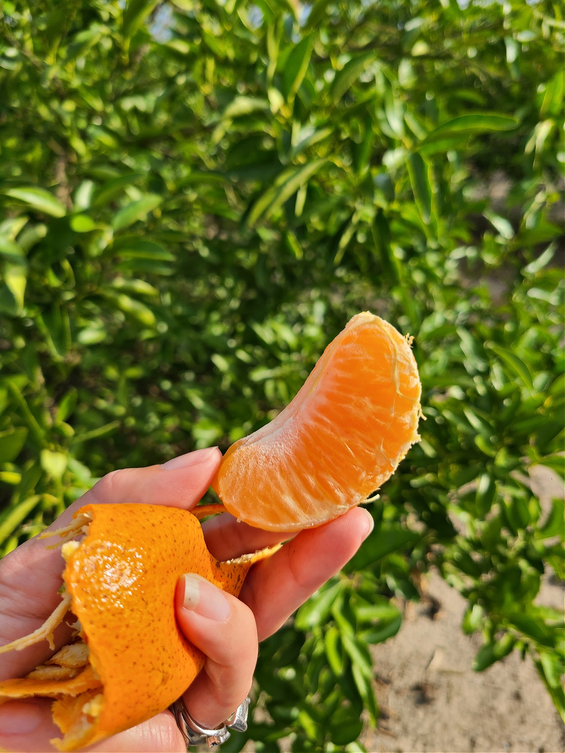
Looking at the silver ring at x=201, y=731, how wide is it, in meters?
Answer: 0.019 meters, roughly.
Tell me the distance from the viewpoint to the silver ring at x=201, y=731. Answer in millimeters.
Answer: Somewhere near 152 millimeters.
